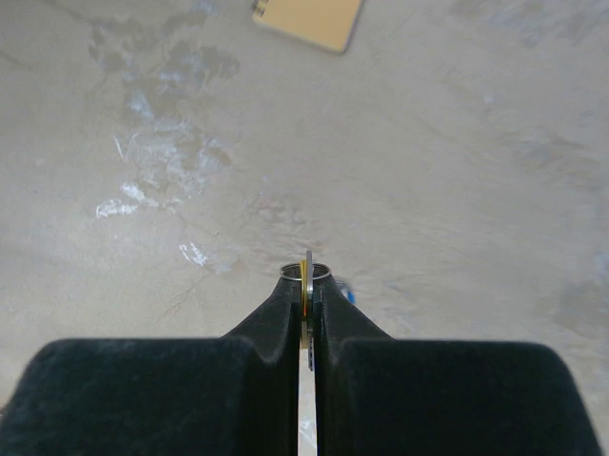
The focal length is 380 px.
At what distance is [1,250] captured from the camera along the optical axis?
0.294 meters

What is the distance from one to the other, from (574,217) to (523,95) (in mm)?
116

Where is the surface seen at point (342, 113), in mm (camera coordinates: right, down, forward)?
(26, -102, 317)

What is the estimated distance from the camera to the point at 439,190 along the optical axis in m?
0.317

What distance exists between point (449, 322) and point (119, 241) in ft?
0.912

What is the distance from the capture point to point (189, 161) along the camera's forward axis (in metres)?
0.307

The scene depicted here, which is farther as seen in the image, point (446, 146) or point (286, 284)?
point (446, 146)

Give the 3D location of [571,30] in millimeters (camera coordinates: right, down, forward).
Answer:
(236, -183, 335)

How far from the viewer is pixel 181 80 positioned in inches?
12.26

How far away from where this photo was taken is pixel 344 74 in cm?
32.0

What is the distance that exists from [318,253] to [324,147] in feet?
0.291

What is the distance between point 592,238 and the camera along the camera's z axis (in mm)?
321

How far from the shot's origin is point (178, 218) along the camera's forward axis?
0.995ft

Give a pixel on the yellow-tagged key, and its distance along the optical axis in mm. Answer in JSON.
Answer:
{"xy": [304, 273], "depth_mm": 131}

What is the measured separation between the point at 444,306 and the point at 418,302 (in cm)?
2.3

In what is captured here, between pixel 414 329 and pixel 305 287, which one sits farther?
pixel 414 329

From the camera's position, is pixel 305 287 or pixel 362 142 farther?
pixel 362 142

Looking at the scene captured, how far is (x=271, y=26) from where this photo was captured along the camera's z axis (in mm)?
310
